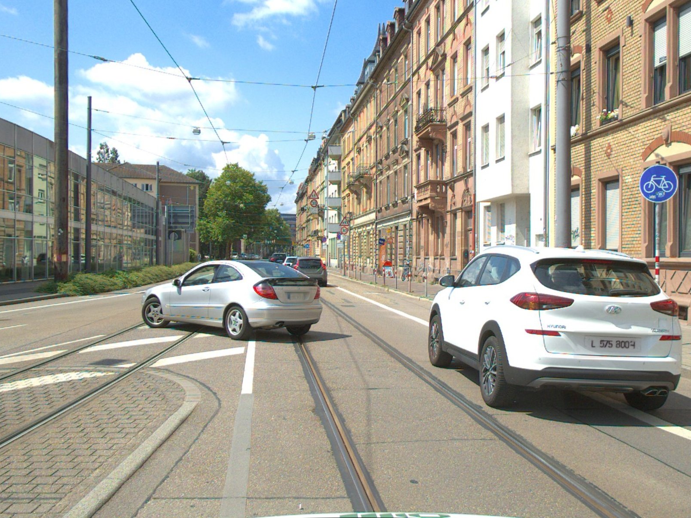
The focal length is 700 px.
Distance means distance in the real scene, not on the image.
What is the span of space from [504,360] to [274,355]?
4772 mm

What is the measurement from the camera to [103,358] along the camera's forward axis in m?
10.4

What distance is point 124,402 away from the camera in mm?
7292

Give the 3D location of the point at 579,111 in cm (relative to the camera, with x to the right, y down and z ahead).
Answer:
(691, -416, 2045)

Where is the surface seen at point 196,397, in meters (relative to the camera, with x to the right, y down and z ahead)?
(-1.61, 1.42, 7.56)

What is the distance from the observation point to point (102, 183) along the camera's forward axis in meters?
48.8

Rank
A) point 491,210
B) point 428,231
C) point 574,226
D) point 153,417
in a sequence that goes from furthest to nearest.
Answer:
point 428,231
point 491,210
point 574,226
point 153,417

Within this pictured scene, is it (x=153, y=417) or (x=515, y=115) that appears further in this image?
(x=515, y=115)

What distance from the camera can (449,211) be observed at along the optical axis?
109ft

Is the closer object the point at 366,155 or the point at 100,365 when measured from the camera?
the point at 100,365

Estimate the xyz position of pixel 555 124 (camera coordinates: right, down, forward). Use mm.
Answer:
(6419, -3919, 21224)

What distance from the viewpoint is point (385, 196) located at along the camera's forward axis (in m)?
50.1

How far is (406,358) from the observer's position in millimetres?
10531

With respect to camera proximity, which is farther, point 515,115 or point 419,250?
point 419,250

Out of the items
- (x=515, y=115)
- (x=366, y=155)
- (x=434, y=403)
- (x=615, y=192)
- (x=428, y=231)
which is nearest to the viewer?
(x=434, y=403)

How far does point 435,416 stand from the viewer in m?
6.67

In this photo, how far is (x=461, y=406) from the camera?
23.6 feet

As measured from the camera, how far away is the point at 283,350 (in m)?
11.4

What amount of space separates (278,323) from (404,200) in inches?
1259

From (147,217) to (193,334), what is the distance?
189 ft

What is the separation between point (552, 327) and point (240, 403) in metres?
3.26

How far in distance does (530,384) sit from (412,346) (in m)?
5.59

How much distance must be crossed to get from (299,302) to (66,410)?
5.89 meters
